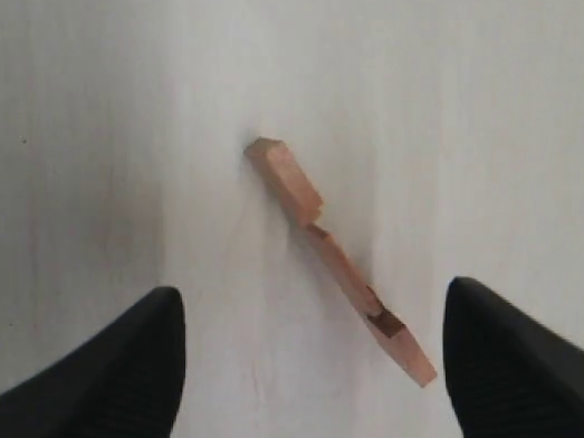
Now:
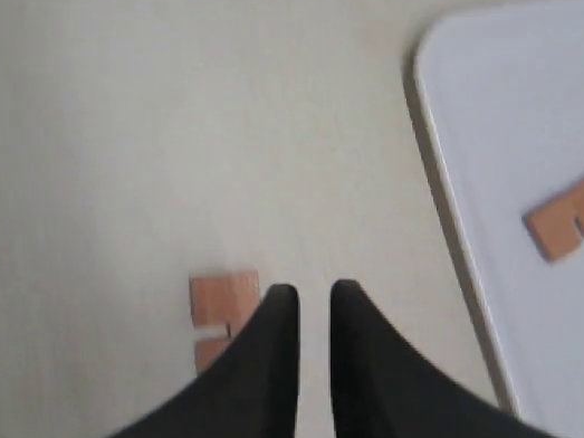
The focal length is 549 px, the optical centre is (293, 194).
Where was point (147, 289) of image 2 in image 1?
[262, 106]
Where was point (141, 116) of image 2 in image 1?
out of view
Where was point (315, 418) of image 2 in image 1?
[432, 316]
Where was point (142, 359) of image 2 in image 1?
[240, 195]
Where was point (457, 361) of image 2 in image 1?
out of view
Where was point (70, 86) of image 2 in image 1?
out of view
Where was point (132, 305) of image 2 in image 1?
[239, 122]
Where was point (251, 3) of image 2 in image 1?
out of view
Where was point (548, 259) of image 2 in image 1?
out of view
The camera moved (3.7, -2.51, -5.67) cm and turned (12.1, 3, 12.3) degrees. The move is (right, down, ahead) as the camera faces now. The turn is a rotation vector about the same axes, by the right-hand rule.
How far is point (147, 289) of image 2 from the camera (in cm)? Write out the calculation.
Same point in image 1: (262, 106)
Lens distortion: small
Without the rotation = (262, 106) rotated by (-12.1, -3, -12.3) degrees = (228, 233)
Parallax in x = 228 − 147 = 81 px
Pixels from centre = 228 − 293 = -65 px
Depth = (focal length × move right − pixels from centre × move ahead) ÷ parallax = (549 × 3.7 − (-65) × (-5.67)) ÷ 81 = (2031.3 − 368.55) ÷ 81 = 1662.75 ÷ 81 = 20.5 cm
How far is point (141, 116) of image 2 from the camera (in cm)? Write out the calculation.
Same point in image 1: out of view, so can't triangulate
Estimated depth ≈ 21.6 cm
